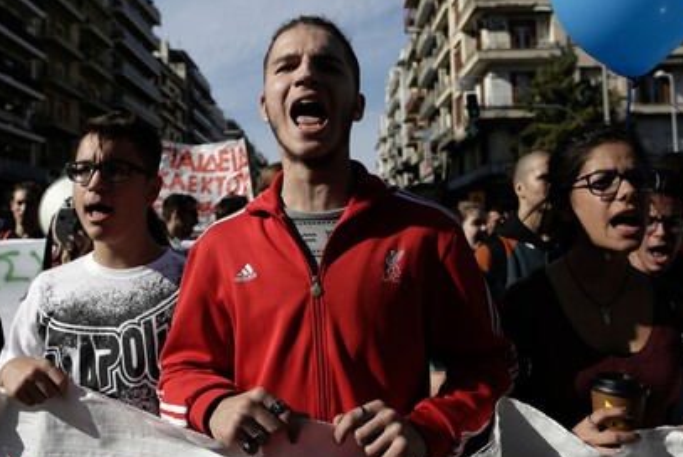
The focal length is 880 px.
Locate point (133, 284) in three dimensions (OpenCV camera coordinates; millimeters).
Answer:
(-638, 172, 2687)

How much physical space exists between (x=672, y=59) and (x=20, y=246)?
41712 millimetres

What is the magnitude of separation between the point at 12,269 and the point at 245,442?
499 centimetres

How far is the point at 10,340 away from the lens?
8.93 ft

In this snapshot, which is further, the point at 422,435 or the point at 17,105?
the point at 17,105

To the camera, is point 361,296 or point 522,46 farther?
point 522,46

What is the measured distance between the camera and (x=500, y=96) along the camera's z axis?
4299cm

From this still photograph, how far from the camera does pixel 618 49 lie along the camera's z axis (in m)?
5.03

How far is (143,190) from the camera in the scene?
9.36ft

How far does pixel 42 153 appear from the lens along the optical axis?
50.6 metres

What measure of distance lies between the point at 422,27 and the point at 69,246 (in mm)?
62370

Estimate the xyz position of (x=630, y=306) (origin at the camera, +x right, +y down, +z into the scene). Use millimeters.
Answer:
(791, 213, 2432)

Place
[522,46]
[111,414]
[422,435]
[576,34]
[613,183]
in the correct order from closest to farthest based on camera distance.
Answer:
[422,435] < [111,414] < [613,183] < [576,34] < [522,46]

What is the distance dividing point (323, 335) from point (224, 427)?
32 cm

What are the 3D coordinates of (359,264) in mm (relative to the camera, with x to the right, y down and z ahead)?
(42, 83, 2023)

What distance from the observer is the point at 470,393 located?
196cm

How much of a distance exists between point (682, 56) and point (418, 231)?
44.5 m

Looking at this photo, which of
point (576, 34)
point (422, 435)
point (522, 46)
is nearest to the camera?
point (422, 435)

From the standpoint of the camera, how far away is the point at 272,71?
7.14 ft

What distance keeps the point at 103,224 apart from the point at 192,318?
76 cm

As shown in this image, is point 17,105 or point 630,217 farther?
point 17,105

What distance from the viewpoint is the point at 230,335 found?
6.95 feet

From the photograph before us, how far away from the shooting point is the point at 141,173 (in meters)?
2.84
